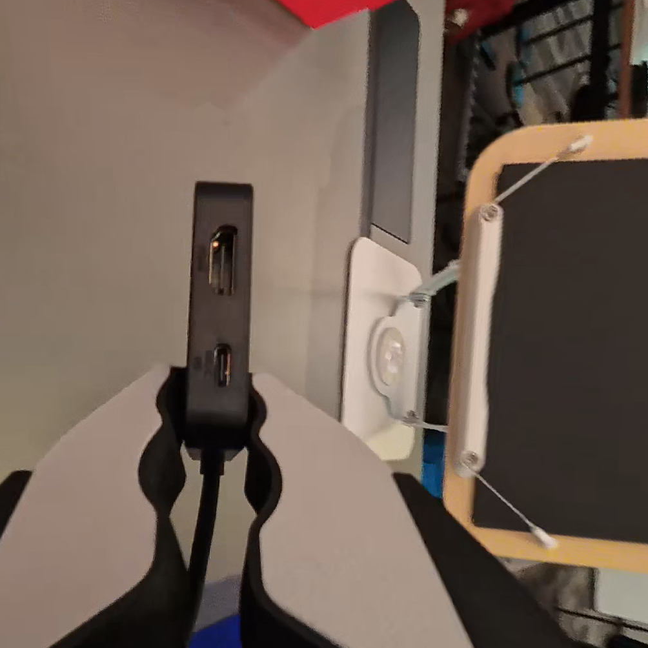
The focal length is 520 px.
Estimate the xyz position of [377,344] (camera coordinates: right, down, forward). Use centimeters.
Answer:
(5.0, 2.9, 56.8)

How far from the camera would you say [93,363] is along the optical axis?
28.6 cm

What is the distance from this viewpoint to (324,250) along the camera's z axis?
511 millimetres

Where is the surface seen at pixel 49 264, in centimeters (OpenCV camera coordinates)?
(-15.0, -3.2, 27.0)

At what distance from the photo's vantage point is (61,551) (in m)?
0.066

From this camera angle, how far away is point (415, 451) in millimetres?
659

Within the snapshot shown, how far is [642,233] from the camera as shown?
1.521ft

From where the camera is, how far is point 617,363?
1.462 ft

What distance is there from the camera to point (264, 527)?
77 mm

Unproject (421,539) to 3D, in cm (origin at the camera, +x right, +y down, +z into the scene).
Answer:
(1.5, 3.4, 8.1)

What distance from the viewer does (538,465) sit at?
431mm

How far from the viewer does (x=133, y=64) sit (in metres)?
0.336
